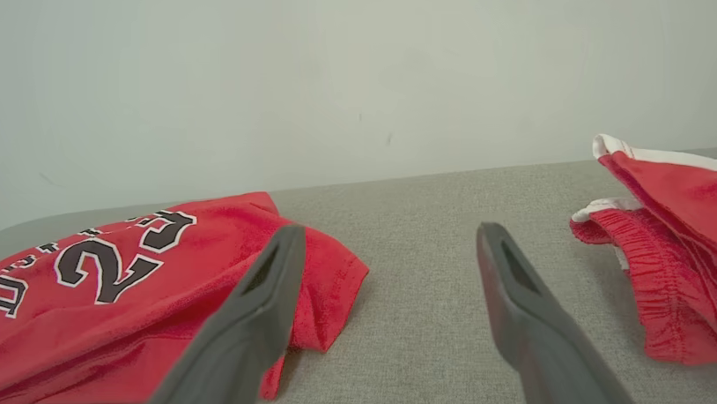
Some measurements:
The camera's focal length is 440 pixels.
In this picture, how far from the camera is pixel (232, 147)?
roughly 63.6 centimeters
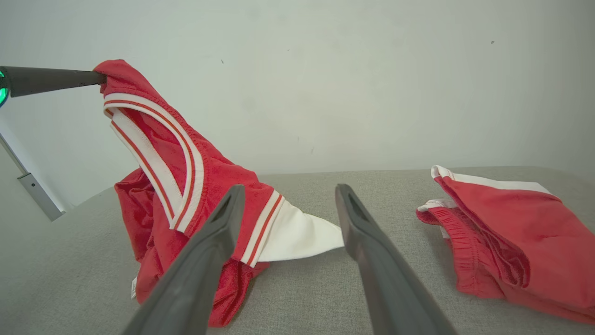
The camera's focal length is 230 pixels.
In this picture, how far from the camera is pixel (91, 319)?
roughly 23.9 centimeters
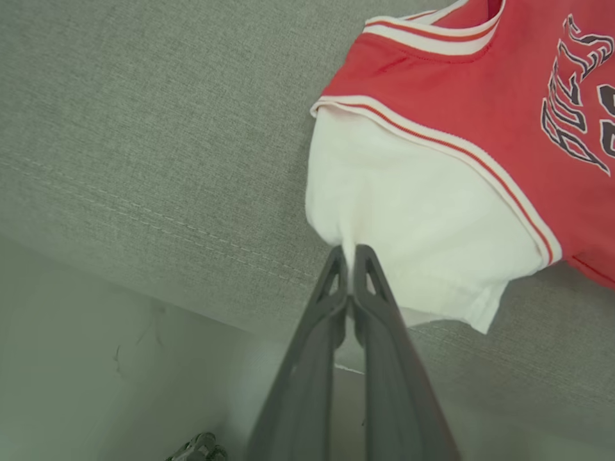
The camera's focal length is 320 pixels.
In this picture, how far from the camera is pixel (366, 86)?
roughly 16.3 centimeters
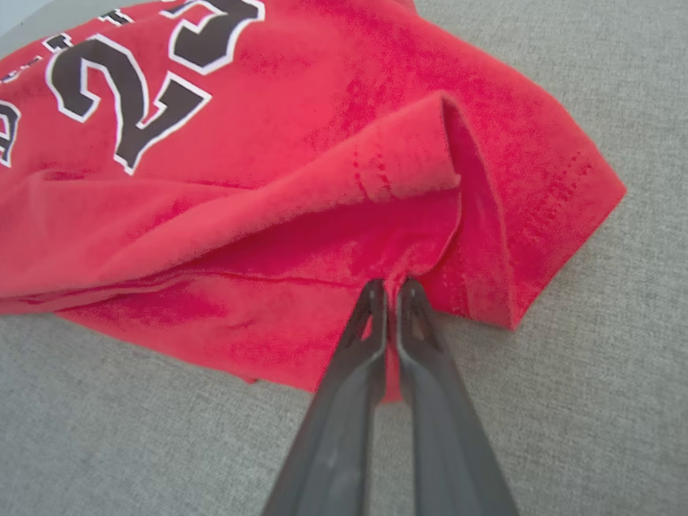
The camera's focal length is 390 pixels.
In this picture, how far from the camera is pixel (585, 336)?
roughly 10.7 centimeters
